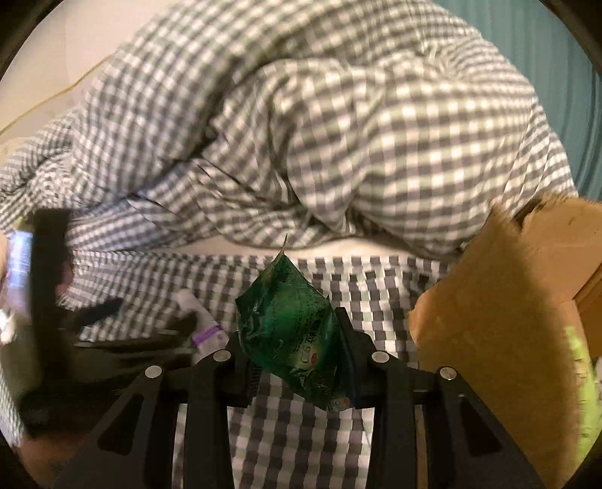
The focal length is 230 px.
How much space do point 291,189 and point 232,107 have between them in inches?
4.31

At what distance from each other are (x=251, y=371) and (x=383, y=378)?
47mm

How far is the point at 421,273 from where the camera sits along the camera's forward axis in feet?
0.655

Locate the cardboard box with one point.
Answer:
[500, 301]

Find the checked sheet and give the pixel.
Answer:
(339, 286)

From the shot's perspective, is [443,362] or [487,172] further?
[487,172]

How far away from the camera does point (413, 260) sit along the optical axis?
0.689 feet

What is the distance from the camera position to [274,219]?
264mm

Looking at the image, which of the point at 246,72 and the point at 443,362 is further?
the point at 246,72

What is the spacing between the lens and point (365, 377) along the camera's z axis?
0.070 metres

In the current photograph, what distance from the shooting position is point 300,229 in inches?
9.93

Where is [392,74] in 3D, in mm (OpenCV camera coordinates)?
(68, -132, 125)

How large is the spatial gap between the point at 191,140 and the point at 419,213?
231 mm

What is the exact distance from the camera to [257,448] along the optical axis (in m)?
0.124

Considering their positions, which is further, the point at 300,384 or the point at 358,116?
the point at 358,116

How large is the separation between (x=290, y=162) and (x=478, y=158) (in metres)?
0.160

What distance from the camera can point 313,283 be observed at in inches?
8.95

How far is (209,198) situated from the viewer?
0.821 ft

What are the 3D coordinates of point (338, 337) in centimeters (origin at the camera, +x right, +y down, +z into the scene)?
(1.6, 3.8, 9.7)
